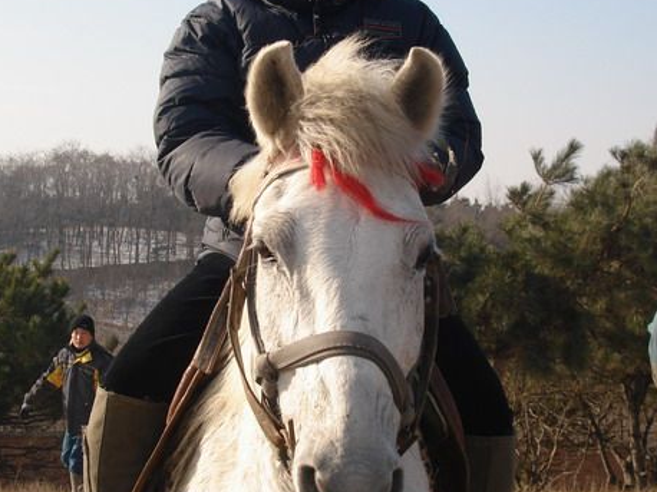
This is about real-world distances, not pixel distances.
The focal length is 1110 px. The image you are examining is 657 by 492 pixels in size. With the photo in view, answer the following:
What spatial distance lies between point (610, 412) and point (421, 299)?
47.4ft

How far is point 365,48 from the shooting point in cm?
362

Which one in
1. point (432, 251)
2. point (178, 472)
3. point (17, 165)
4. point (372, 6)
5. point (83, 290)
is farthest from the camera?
point (17, 165)

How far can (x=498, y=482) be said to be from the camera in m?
3.50

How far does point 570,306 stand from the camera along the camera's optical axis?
44.7 ft

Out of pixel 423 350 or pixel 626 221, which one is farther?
pixel 626 221

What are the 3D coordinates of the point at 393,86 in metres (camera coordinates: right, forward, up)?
(0.15, 2.60, 0.37)

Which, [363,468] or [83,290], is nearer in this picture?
[363,468]

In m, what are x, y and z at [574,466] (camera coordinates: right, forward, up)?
(3.76, 16.97, -3.37)

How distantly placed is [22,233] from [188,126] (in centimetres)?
5553

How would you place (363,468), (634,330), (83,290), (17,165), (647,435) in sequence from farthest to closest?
(17,165) > (83,290) > (647,435) > (634,330) > (363,468)

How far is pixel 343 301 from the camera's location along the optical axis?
7.26 feet

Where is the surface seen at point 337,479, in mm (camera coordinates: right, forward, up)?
(17, 2000, -422)

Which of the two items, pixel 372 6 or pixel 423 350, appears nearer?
pixel 423 350

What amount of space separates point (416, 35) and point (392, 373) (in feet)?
6.02

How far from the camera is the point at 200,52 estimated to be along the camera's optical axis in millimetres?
3455

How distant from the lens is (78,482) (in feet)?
39.4

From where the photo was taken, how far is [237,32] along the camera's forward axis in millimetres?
3525

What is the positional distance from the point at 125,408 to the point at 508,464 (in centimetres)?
121

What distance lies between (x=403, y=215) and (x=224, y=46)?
1.35 meters

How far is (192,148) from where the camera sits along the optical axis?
3.05 metres

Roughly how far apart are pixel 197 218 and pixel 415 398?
48944 mm

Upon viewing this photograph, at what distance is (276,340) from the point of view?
2342mm
